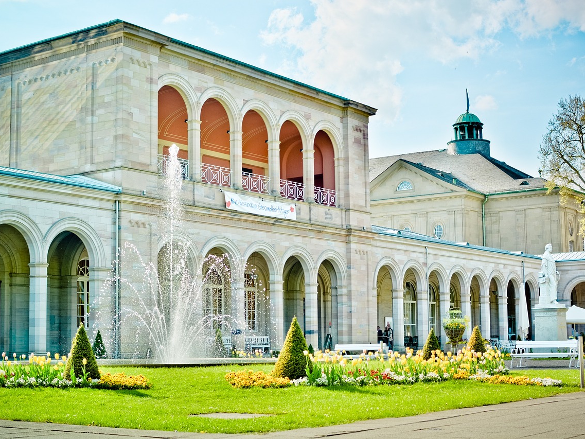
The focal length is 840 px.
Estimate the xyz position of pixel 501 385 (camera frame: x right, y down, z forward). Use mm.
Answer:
(4606, 3664, 18534)

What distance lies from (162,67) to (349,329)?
44.7ft

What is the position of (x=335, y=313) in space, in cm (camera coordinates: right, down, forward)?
(185, 400, 3591)

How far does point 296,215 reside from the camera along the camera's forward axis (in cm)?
3422

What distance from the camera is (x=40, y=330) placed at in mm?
24455

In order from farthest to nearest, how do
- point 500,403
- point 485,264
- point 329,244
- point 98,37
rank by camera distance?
1. point 485,264
2. point 329,244
3. point 98,37
4. point 500,403

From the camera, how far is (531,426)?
11701mm

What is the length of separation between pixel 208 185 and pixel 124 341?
22.5 ft

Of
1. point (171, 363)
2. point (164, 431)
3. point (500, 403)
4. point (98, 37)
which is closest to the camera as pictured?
point (164, 431)

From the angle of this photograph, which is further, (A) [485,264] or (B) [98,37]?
(A) [485,264]

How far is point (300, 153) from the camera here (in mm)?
39439

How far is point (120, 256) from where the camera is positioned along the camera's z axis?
26760 millimetres

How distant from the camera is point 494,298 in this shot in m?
53.1

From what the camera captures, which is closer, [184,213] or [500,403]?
[500,403]

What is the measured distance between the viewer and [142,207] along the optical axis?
27.8 metres

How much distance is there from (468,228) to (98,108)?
3686 cm

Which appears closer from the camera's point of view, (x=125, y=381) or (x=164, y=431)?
(x=164, y=431)

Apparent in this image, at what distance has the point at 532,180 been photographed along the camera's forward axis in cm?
6163

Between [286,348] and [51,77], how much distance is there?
1705 cm

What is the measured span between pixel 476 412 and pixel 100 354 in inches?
546

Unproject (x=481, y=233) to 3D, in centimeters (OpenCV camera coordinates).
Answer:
(1374, 101, 6118)

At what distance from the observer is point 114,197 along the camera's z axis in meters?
26.9

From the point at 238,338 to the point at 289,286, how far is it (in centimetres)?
869
